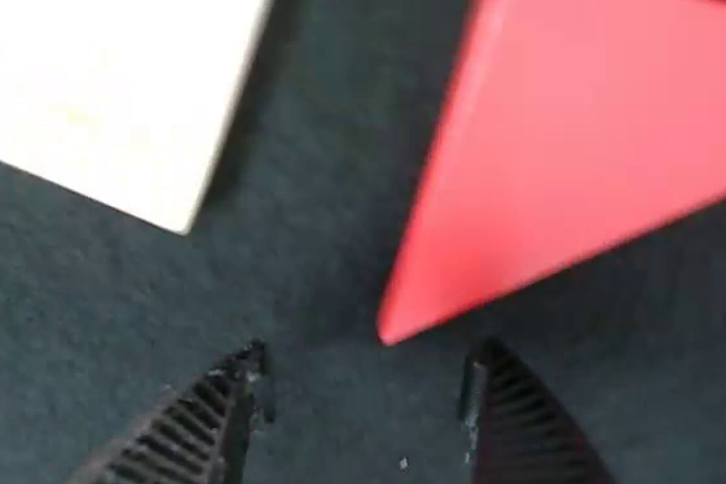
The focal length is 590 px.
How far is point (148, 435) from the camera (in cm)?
9.9
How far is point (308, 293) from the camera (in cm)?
12.3
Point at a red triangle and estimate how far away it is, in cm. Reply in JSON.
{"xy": [584, 122], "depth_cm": 9.8}
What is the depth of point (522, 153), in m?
0.101
